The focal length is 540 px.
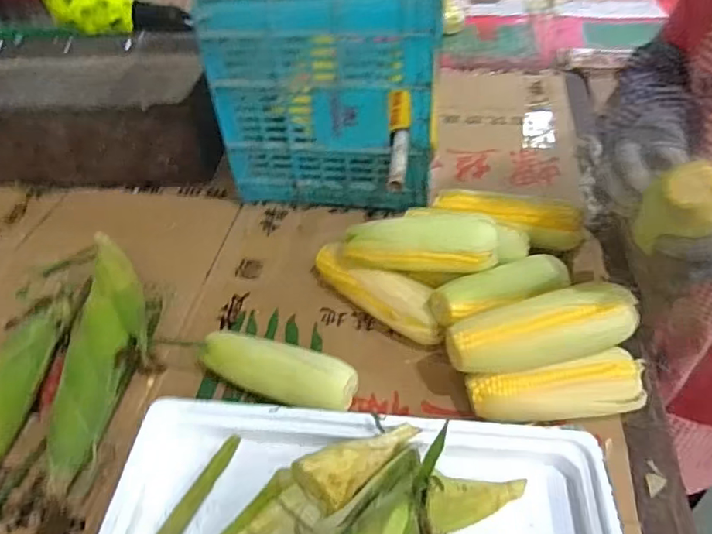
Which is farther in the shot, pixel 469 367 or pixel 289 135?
pixel 289 135

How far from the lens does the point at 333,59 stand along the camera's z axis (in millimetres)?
696

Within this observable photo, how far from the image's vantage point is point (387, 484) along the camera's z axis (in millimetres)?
509

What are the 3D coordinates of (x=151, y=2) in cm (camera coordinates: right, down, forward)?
(-48.5, -62.6, 125.5)

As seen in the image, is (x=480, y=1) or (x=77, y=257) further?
(x=480, y=1)

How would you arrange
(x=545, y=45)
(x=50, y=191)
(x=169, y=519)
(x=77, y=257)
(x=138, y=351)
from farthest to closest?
(x=545, y=45) > (x=50, y=191) > (x=77, y=257) > (x=138, y=351) > (x=169, y=519)

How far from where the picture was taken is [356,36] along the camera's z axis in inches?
26.28

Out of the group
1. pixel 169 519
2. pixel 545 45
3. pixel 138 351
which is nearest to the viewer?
pixel 169 519

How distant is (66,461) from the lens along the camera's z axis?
1.784 ft

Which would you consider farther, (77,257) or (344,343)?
(77,257)

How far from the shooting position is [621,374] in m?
0.59

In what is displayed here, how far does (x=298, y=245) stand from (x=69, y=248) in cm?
35.7

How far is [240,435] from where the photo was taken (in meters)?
0.56

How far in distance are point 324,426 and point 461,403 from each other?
164 mm

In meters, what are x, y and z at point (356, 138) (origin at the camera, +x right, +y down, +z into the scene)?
(0.000, -0.181, 0.763)

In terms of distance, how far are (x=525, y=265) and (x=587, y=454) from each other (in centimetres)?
22.5

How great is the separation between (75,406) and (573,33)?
129.4 cm

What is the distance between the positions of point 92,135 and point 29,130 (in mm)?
109

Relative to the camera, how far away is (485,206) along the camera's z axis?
766 millimetres

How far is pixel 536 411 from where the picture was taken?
0.57 meters

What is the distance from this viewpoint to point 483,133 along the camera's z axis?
3.437 ft

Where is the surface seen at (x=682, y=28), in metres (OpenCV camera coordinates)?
(0.399, -0.293, 0.689)

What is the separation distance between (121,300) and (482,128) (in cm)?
72.6
